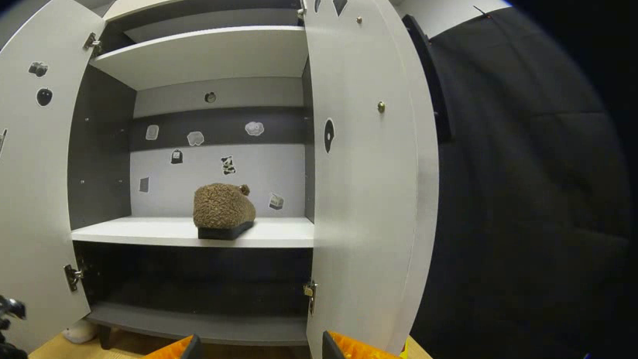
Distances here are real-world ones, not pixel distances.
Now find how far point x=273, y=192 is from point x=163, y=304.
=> 434 millimeters
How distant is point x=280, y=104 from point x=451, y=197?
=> 803 millimeters
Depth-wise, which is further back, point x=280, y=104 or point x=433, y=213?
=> Point x=280, y=104
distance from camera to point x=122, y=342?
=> 304 millimeters
